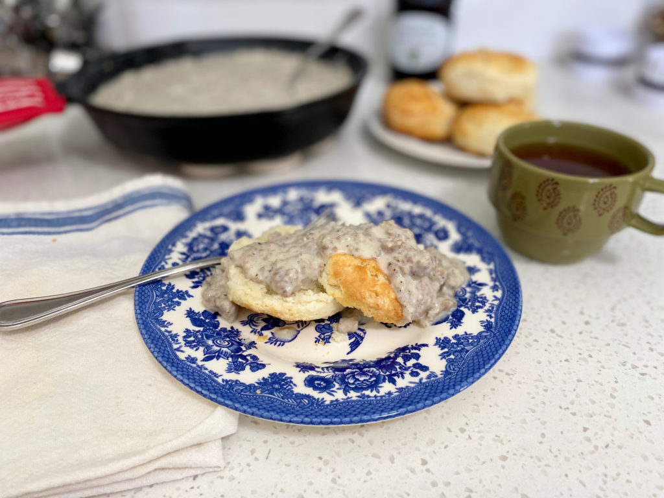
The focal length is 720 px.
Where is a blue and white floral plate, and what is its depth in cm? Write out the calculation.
Position in the image: (312, 349)
Edge pixels: (137, 316), (520, 314)
Apparent span = √((520 - 137)² + (316 - 314)²) = 383 px
Actual span ≈ 20.1 cm
Depth = focal length × actual span / apparent span = 720 × 20.1 / 383 = 37.8 cm
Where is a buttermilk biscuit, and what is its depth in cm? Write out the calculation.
Position in the image: (273, 300)
Edge pixels: (227, 267), (328, 316)
Apparent span = √((328 - 227)² + (316 - 267)²) = 112 px
Actual span ≈ 5.9 cm
Depth = focal length × actual span / apparent span = 720 × 5.9 / 112 = 37.9 cm
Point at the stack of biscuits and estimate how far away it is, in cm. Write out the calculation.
Position in the image: (465, 101)
Edge pixels: (384, 119), (535, 83)
Apparent span = √((535 - 384)² + (119 - 83)²) = 155 px
Actual span ≈ 12.3 cm
Depth = focal length × actual span / apparent span = 720 × 12.3 / 155 = 57.1 cm
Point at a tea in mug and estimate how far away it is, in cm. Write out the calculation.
Position in the image: (570, 159)
Edge pixels: (512, 150), (630, 171)
Apparent span = √((630 - 512)² + (171 - 150)²) = 120 px
Actual span ≈ 7.8 cm
Depth = focal length × actual span / apparent span = 720 × 7.8 / 120 = 46.8 cm
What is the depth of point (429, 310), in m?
0.382
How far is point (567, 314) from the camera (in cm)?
42.3
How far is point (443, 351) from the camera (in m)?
0.364
